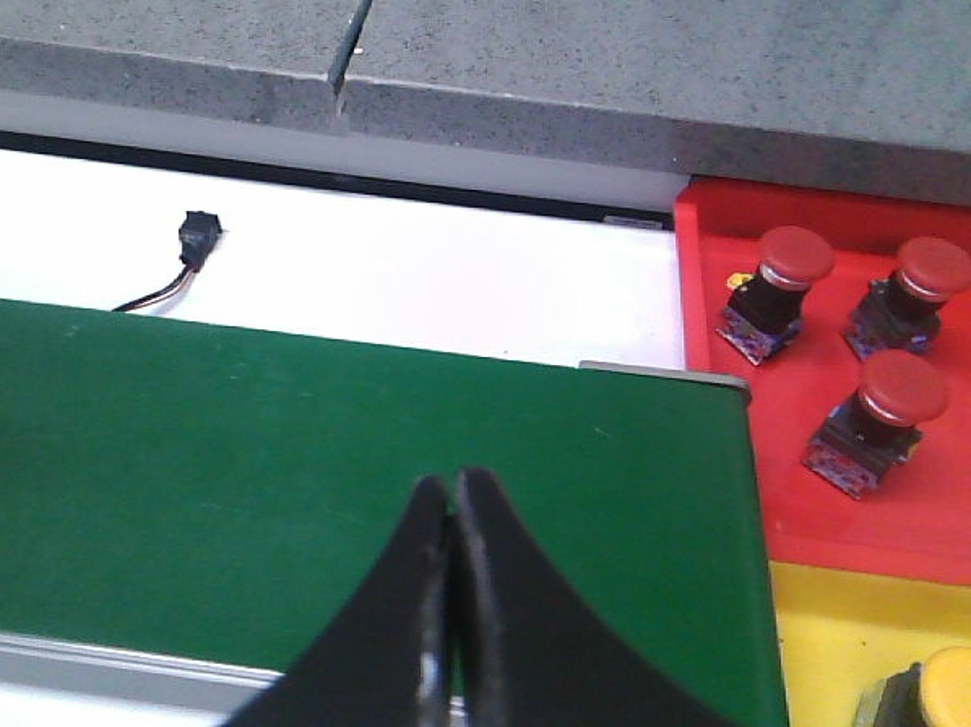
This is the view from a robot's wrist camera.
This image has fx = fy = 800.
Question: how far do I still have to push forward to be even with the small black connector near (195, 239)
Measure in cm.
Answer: ~37.4 cm

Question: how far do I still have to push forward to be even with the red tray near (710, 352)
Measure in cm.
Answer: ~32.5 cm

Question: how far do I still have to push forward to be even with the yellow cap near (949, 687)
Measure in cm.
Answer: ~12.0 cm

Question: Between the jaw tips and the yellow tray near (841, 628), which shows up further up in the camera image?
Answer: the jaw tips

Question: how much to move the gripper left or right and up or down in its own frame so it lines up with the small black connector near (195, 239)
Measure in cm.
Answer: left: 15.8 cm, then down: 5.5 cm

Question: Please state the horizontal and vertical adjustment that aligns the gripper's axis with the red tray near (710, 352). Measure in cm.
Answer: right: 14.5 cm, then down: 10.8 cm

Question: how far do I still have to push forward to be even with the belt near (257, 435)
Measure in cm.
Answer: ~20.2 cm

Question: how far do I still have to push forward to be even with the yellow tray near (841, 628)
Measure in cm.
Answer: ~19.7 cm

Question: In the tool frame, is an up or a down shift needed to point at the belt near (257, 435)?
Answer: down

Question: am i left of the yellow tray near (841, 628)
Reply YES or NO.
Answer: YES

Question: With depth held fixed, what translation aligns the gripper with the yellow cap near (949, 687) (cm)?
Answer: right: 17.1 cm, then down: 14.7 cm

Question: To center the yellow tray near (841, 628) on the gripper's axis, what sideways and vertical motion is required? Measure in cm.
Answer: right: 17.5 cm, then down: 18.9 cm

